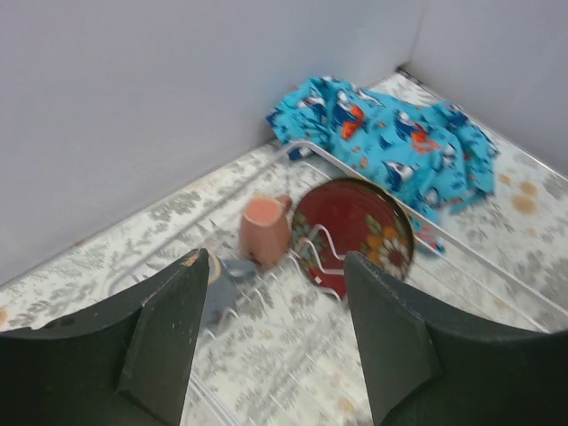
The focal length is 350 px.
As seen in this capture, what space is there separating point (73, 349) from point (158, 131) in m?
0.466

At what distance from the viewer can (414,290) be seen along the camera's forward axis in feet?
0.324

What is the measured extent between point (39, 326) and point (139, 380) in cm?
45.6

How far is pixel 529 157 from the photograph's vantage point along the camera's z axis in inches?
25.10

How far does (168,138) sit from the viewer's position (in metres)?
0.498

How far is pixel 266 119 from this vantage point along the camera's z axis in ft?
1.935

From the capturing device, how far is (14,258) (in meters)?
0.454

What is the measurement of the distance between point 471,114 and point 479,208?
0.270m

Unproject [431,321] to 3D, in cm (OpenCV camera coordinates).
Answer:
(3.1, 2.3, 7.5)

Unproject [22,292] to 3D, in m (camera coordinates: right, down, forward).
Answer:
(-0.344, 0.105, 0.453)

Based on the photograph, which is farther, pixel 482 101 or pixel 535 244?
pixel 482 101

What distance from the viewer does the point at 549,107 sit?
0.621 meters

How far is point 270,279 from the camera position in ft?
1.575

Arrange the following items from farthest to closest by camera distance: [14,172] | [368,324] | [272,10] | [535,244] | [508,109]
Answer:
[508,109] → [535,244] → [272,10] → [14,172] → [368,324]

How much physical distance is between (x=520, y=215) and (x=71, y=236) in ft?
2.258

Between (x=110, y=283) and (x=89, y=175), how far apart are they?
0.471 feet

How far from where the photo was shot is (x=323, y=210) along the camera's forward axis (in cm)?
43.8

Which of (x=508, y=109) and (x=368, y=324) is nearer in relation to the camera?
(x=368, y=324)

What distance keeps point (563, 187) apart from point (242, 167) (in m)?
0.548

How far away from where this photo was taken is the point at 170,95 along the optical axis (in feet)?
1.483

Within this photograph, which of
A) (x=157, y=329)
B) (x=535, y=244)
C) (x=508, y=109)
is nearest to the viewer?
(x=157, y=329)

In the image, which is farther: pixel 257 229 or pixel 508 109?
pixel 508 109

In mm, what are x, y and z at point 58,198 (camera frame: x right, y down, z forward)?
(-288, -19, 443)
